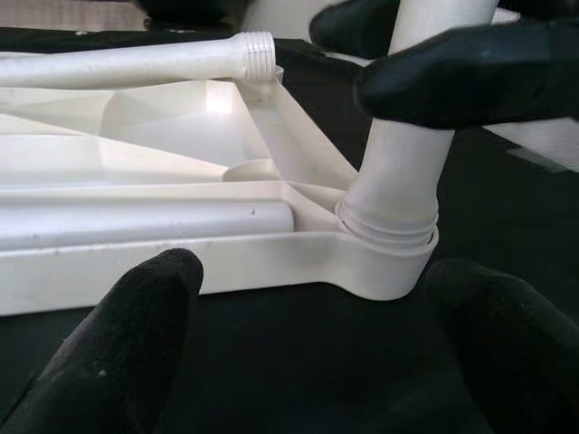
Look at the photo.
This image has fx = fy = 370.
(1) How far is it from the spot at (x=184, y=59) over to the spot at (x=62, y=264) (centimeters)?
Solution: Around 27.1 centimeters, point to point.
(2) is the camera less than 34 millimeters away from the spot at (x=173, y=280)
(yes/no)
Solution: no
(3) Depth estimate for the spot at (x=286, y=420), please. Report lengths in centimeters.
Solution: Approximately 15.3 centimeters.
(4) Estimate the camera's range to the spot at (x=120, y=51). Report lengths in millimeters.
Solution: Roughly 359 millimeters from the viewpoint.
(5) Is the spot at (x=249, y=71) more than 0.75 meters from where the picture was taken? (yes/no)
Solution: no
